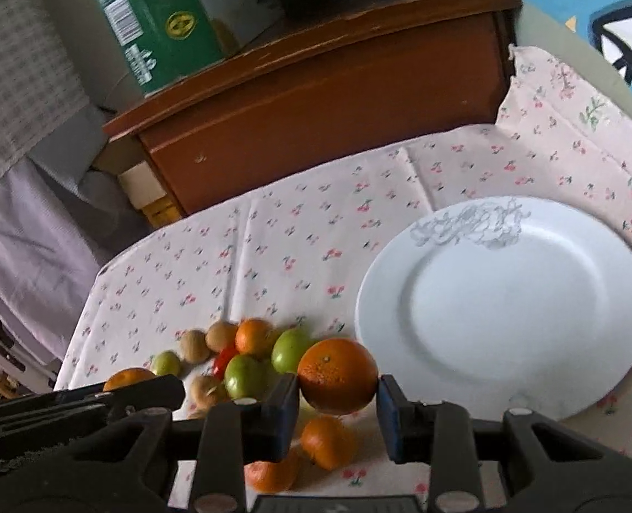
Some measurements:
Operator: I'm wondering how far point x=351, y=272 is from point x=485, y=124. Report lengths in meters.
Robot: 0.253
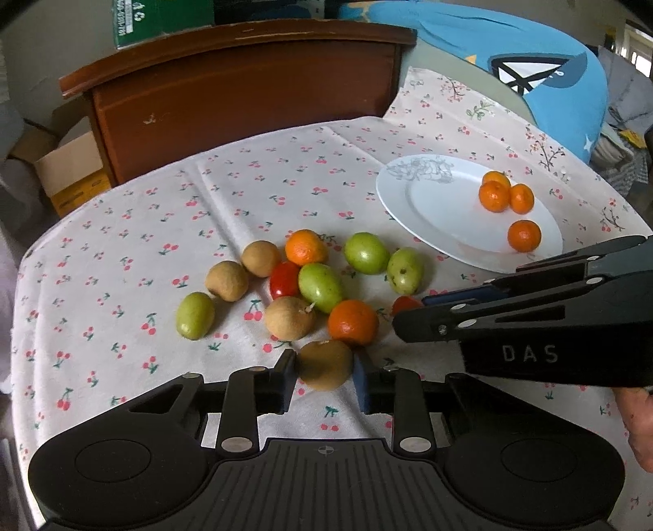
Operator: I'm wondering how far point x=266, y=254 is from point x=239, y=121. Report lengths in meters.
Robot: 0.254
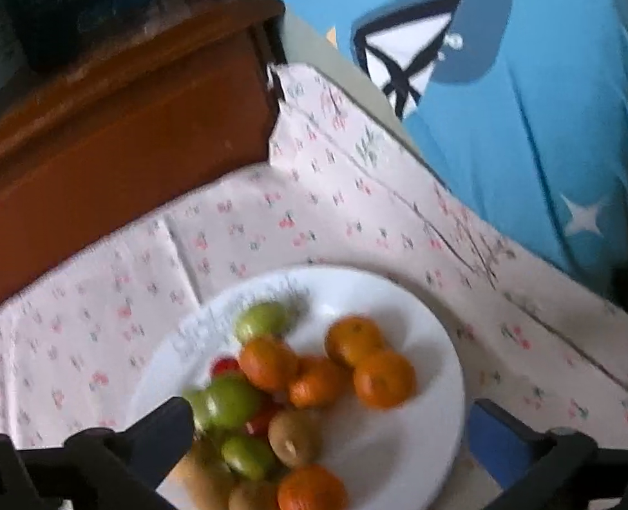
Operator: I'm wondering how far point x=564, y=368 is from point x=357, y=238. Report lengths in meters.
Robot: 0.188
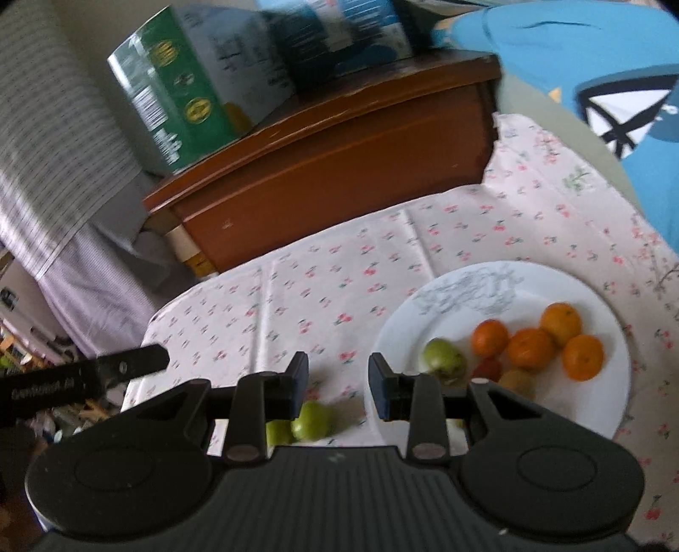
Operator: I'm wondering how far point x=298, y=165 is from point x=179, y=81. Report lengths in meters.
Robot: 0.186
